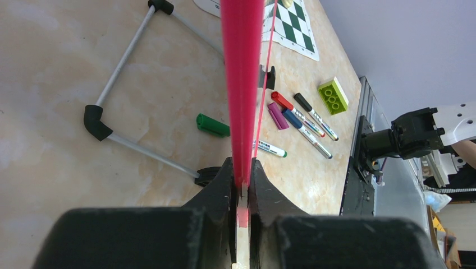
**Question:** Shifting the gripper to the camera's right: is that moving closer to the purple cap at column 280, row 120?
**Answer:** yes

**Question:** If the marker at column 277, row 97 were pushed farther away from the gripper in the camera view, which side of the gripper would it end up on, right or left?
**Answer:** right

